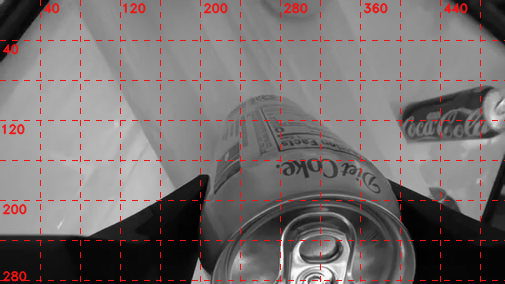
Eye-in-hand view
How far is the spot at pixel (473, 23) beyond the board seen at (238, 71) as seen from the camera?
10.1 inches
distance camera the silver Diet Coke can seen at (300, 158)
2.9 inches
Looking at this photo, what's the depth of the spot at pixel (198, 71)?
7.6 inches
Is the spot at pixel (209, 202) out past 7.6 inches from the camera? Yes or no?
no
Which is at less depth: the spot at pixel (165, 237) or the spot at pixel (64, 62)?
the spot at pixel (165, 237)
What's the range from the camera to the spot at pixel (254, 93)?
8.0 inches
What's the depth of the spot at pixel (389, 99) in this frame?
16.1 inches
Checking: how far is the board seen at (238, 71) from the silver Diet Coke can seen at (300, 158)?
5.7 inches
